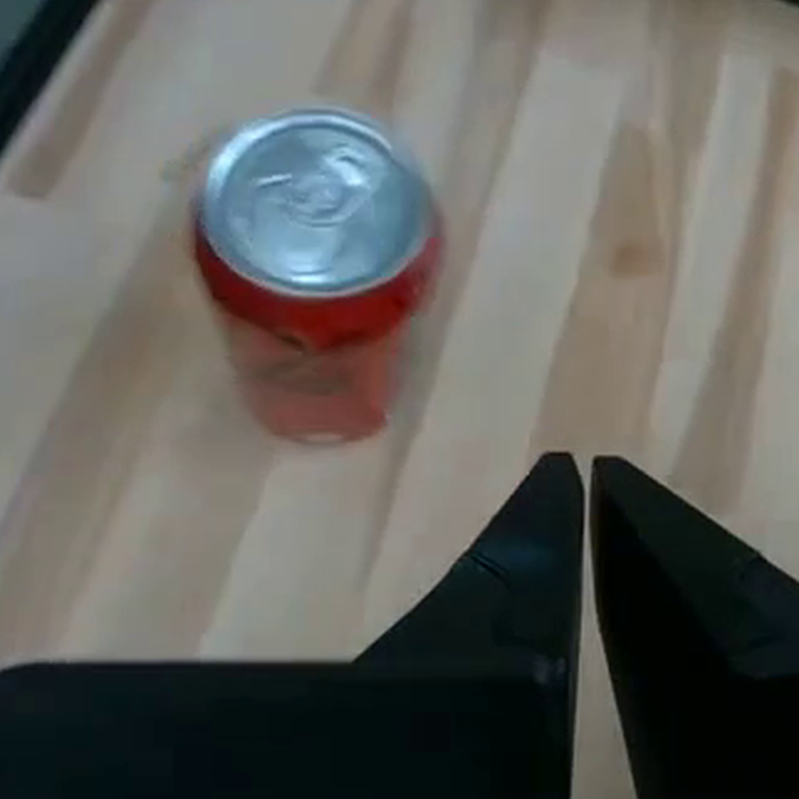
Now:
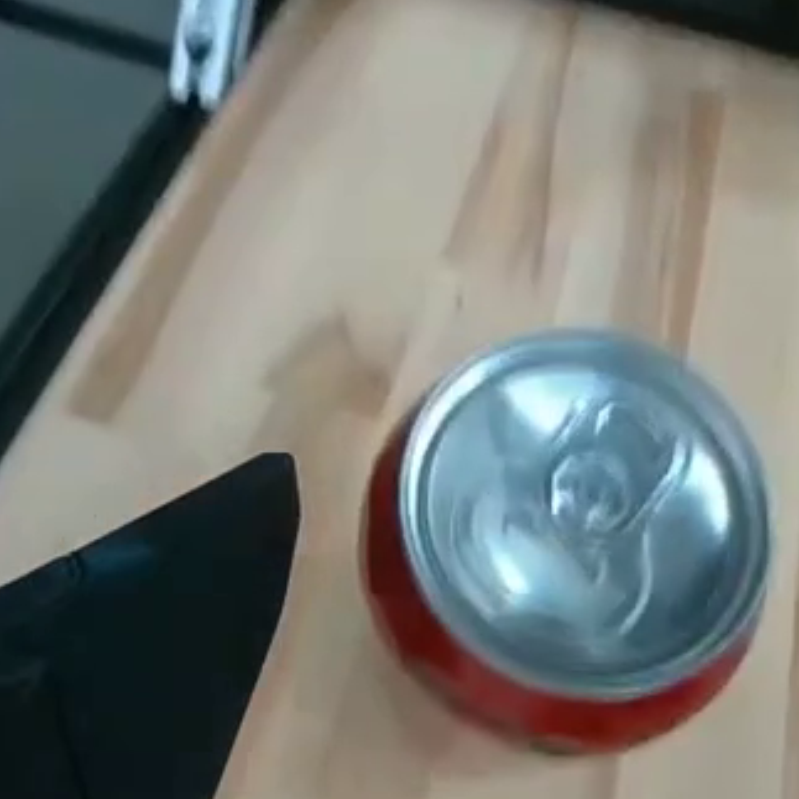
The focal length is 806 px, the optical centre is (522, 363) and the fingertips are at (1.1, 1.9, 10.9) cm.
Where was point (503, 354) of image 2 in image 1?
[284, 126]
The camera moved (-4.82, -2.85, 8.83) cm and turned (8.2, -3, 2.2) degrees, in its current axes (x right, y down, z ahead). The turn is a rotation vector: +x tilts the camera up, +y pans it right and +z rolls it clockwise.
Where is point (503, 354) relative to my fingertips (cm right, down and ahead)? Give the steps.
In image 1: (284, 126)
Lens distortion: small
Corrected for the turn = (284, 126) rotated by (-8.2, 3, -2.2) degrees = (329, 257)
Parallax in x = 329 − 503 = -174 px
Pixels from centre = 329 − 522 = -193 px
Depth = (focal length × move right − pixels from centre × move ahead) / parallax = (806 × (-4.82) − (-193) × 8.83) / (-174) = (-3884.92 − (-1704.19)) / (-174) = -2180.73 / (-174) = 12.5 cm
Right of the camera = (x − centre x) × depth / focal length = (503 − 522) × 12.5 / 806 = -0.3 cm
Down from the camera = (y − centre y) × depth / focal length = (354 − 363) × 12.5 / 806 = -0.1 cm
Offset = (right, down, depth) − fingertips = (-0.3, -0.1, 12.5) − (1.1, 1.9, 10.9) = (-1.4, -2.0, 1.6) cm
Would the fingertips close on that exact spot? no
